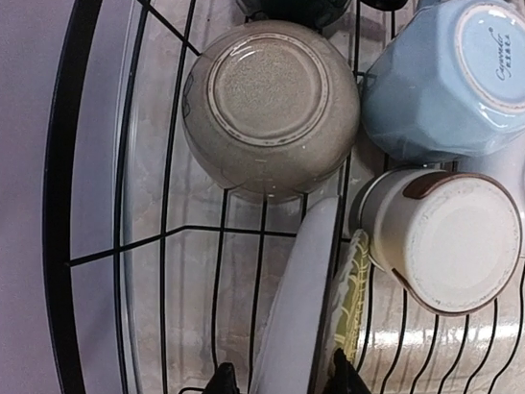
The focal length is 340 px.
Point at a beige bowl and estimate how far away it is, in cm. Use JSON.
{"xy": [269, 106], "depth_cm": 15.7}
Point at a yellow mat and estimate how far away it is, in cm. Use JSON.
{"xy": [351, 292], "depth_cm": 11.7}
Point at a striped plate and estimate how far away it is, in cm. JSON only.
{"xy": [293, 332], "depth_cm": 8.3}
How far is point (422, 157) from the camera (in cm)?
17.7
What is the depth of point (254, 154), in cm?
16.1
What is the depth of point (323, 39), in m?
0.166
